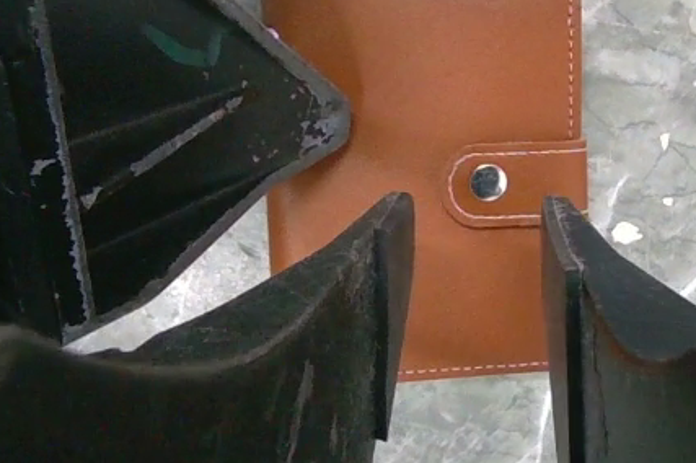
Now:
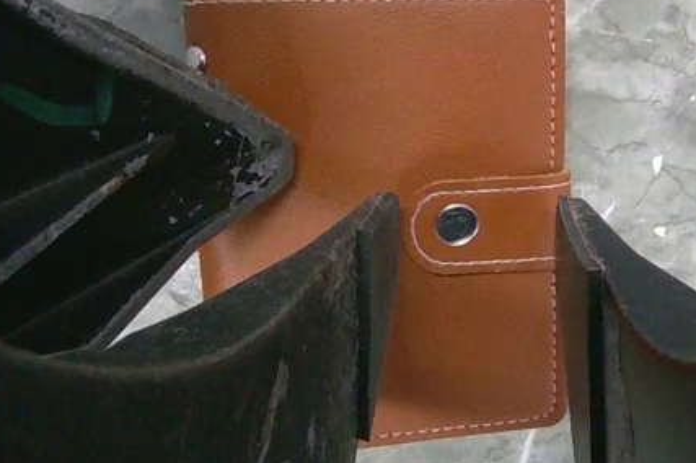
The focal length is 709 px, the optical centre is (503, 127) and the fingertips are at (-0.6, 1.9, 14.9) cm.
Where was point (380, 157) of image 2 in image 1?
[422, 124]
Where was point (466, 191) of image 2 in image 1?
[496, 153]
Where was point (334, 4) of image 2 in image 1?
out of view
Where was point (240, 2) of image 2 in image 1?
out of view
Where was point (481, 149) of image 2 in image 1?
[509, 117]
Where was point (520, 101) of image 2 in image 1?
[542, 78]
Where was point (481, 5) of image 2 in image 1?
out of view
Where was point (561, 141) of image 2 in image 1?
[578, 113]
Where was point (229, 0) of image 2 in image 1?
out of view
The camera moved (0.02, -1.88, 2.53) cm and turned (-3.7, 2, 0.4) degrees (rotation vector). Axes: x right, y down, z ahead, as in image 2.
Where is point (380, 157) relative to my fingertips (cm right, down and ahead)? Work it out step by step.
Same point in image 1: (422, 124)
Lens distortion: small
Corrected for the turn = (422, 124) rotated by (3.7, -2, -0.4) degrees = (396, 79)
Parallax in y = 79 - 157 = -78 px
Pixels from centre = 79 - 127 = -48 px
Depth = (focal length * move down - pixels from centre * move ahead) / parallax = (709 * (-1.88) - (-48) * 2.53) / (-78) = (-1332.92 - (-121.44)) / (-78) = -1211.48 / (-78) = 15.5 cm
Right of the camera = (x - centre x) * depth / focal length = (380 - 503) * 15.5 / 709 = -2.7 cm
Down from the camera = (y - centre y) * depth / focal length = (157 - 127) * 15.5 / 709 = 0.7 cm
From the fingertips = (right, down, depth) - fingertips = (-2.7, 0.7, 15.5) - (-0.6, 1.9, 14.9) = (-2.1, -1.2, 0.6) cm
If I closed now, would that point be between the fingertips? maybe
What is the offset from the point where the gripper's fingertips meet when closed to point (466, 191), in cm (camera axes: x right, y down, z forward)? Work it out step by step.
Same point in image 1: (496, 153)
Lens distortion: small
Corrected for the turn = (496, 153) rotated by (3.7, -2, -0.4) degrees = (471, 107)
Parallax in y = 107 - 191 = -84 px
Pixels from centre = 107 - 127 = -20 px
Depth = (focal length * move down - pixels from centre * move ahead) / parallax = (709 * (-1.88) - (-20) * 2.53) / (-84) = (-1332.92 - (-50.6)) / (-84) = -1282.32 / (-84) = 15.3 cm
Right of the camera = (x - centre x) * depth / focal length = (466 - 503) * 15.3 / 709 = -0.8 cm
Down from the camera = (y - centre y) * depth / focal length = (191 - 127) * 15.3 / 709 = 1.4 cm
From the fingertips = (right, down, depth) - fingertips = (-0.8, 1.4, 15.3) - (-0.6, 1.9, 14.9) = (-0.2, -0.5, 0.4) cm
If I closed now, would that point be between the fingertips? maybe
